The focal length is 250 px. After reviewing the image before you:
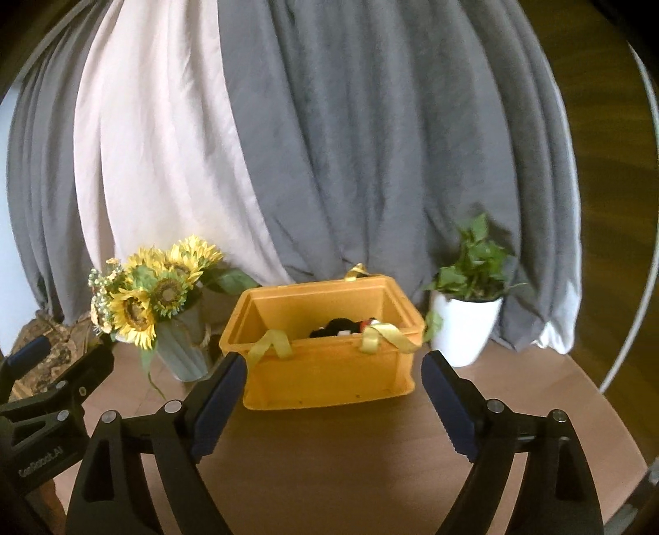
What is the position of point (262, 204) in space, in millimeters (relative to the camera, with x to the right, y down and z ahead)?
(-154, -169, 518)

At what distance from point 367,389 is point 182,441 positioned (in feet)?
1.21

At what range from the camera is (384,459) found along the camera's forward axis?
28.4 centimetres

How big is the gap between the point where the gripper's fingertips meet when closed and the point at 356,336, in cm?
20.2

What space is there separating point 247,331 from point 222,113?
0.45 m

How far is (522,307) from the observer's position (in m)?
0.43

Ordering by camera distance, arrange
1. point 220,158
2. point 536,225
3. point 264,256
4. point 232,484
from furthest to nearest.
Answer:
point 264,256 → point 220,158 → point 536,225 → point 232,484

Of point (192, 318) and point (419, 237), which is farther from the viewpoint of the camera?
point (419, 237)

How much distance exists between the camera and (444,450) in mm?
280

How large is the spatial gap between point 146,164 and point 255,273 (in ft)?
1.13

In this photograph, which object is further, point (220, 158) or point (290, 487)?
point (220, 158)

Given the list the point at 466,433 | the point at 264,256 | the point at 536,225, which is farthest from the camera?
the point at 264,256

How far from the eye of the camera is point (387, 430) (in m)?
0.33

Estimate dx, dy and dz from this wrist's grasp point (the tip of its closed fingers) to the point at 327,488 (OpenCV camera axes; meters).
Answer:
(-0.008, 0.230, 0.118)

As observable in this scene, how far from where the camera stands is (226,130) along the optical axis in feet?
1.41

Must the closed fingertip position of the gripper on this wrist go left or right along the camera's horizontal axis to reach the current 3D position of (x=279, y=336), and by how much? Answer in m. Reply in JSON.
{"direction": "left", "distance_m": 0.070}

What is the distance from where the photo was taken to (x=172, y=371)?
16.31 inches

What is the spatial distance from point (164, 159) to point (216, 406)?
527mm

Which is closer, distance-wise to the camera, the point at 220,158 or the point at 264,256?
the point at 220,158

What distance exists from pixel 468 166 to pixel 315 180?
0.935 ft

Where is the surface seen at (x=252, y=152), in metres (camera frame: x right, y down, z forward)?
(-0.163, -0.260, 0.445)

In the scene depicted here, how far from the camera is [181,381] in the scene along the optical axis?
429 millimetres

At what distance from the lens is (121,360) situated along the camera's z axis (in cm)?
46.5

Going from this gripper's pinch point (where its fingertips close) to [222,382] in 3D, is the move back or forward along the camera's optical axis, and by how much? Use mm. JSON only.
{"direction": "back", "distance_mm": 46}

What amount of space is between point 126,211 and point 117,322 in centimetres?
27.3

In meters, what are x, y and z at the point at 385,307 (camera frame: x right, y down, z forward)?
(0.100, 0.048, 0.478)

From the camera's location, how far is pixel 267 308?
19.05 inches
